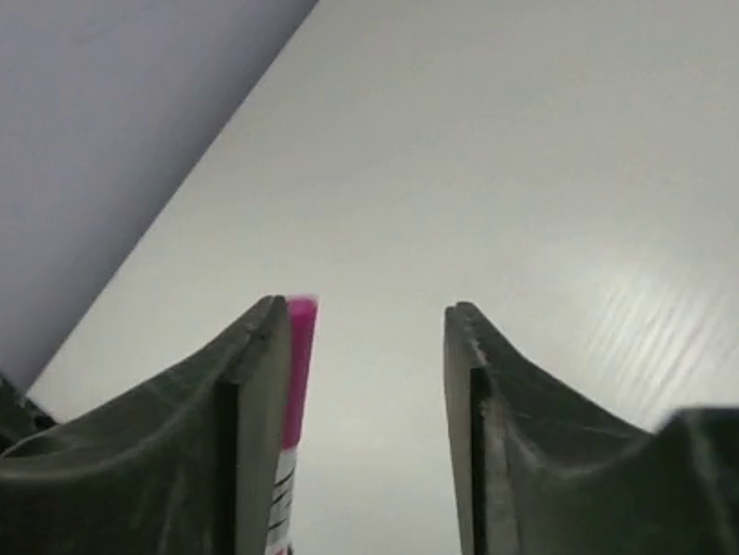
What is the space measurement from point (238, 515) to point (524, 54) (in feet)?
1.552

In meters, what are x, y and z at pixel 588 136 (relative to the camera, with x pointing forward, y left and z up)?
(0.440, -0.137, 0.088)

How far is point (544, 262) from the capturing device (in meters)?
0.413

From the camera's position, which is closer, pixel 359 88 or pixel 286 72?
pixel 359 88

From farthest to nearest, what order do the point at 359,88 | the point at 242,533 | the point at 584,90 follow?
1. the point at 359,88
2. the point at 584,90
3. the point at 242,533

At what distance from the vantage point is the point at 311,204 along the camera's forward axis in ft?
1.882

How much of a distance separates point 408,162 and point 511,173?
94mm

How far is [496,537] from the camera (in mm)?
75

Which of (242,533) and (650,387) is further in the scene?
(650,387)

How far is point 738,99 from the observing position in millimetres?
388

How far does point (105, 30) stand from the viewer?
681 mm

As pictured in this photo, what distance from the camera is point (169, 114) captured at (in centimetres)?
74.4

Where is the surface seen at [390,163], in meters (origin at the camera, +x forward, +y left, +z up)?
(0.541, -0.016, 0.086)

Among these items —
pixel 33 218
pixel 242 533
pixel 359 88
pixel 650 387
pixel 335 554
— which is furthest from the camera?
pixel 33 218

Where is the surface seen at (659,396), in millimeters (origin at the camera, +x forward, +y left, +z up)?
(336, -136, -56)

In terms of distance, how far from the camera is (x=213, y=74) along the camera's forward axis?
0.760 meters

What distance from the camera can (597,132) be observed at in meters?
0.436

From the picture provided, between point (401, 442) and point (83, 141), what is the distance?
47.2 centimetres

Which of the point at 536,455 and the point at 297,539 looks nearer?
the point at 536,455

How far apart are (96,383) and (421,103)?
1.195 ft

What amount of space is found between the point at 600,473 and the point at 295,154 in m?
0.600

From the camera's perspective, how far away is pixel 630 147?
0.415m

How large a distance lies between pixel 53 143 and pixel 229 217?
0.198 m
